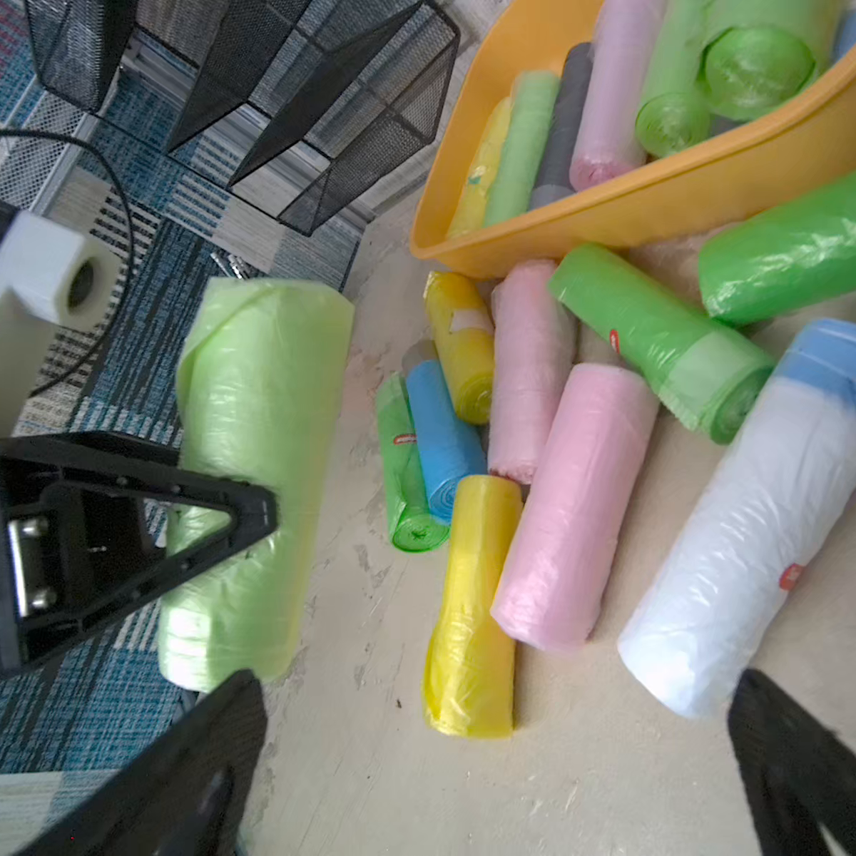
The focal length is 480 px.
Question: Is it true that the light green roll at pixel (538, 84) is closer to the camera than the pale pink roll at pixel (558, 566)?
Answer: No

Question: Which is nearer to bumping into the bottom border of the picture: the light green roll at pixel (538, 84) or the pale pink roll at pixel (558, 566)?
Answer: The pale pink roll

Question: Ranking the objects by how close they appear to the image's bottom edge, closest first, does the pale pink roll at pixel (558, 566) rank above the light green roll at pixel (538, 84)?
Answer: Yes

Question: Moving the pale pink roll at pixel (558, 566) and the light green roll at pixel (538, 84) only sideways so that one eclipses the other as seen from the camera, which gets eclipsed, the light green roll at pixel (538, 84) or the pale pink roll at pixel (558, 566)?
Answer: The light green roll

